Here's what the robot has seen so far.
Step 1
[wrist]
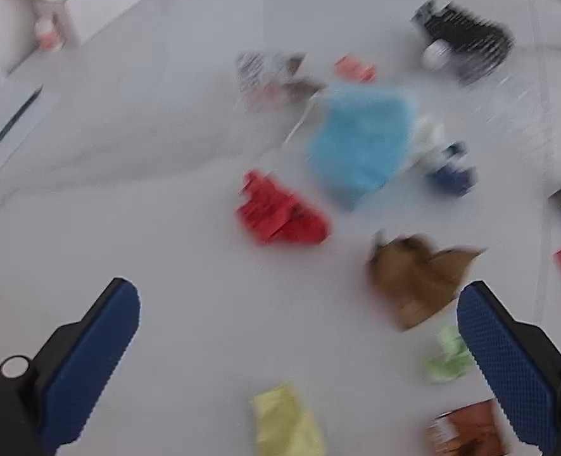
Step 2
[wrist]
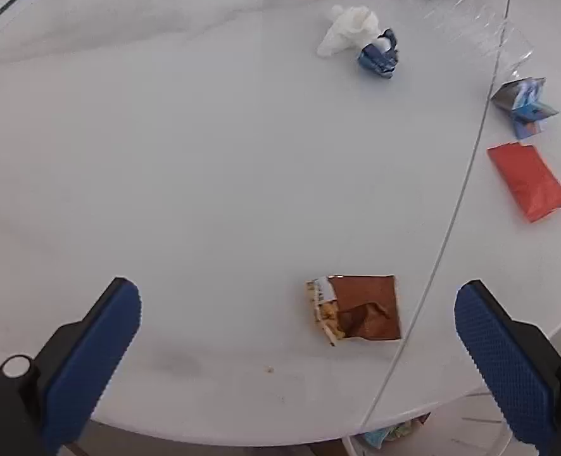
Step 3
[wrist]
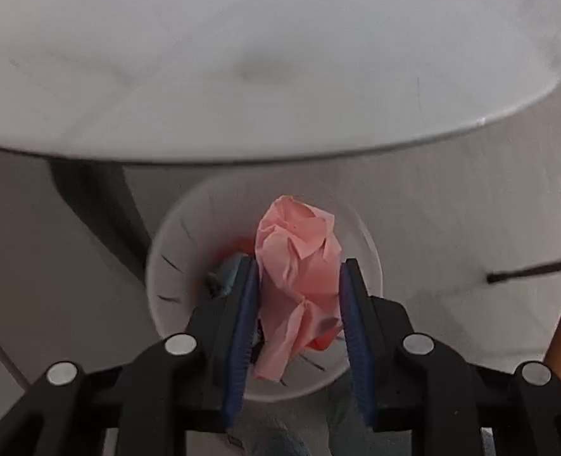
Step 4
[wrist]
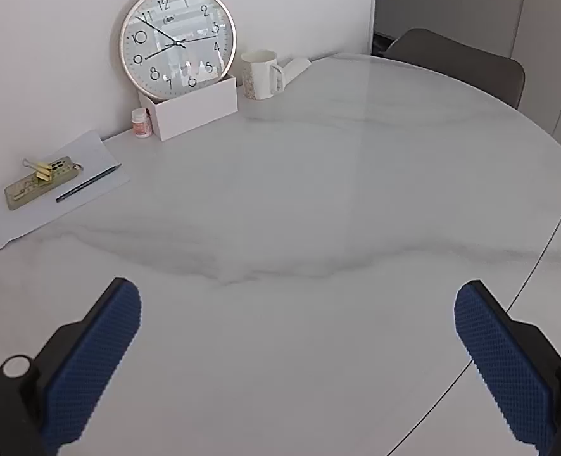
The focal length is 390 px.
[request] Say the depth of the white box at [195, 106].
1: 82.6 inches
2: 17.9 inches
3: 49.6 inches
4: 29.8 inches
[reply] 4
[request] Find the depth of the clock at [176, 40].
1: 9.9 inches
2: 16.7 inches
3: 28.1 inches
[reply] 3
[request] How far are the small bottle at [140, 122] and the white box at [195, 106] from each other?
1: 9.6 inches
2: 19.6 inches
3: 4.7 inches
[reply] 3
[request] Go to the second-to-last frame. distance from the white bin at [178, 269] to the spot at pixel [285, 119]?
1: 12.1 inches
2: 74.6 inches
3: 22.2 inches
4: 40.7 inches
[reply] 1
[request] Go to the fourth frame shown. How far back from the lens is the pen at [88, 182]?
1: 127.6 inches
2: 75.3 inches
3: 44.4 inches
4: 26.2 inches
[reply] 4
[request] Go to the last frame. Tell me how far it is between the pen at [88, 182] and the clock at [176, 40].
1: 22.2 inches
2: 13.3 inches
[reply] 2
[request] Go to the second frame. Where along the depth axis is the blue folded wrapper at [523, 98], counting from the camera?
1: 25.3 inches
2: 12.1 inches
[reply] 2
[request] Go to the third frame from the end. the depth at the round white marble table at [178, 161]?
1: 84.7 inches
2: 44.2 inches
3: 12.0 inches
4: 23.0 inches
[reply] 3
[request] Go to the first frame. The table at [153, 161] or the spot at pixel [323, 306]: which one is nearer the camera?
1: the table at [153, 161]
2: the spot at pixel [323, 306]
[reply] 2
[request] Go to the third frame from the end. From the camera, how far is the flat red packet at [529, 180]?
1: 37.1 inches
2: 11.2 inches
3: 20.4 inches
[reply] 2
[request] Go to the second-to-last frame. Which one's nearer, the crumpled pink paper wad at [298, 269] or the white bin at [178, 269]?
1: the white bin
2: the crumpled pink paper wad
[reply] 2
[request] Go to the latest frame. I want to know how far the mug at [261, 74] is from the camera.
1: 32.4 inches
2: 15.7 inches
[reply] 1
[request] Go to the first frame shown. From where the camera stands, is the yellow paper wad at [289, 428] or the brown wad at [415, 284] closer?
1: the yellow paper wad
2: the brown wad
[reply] 1
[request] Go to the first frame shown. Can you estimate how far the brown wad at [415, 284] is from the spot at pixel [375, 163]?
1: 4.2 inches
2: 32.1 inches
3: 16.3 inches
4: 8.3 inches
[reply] 1
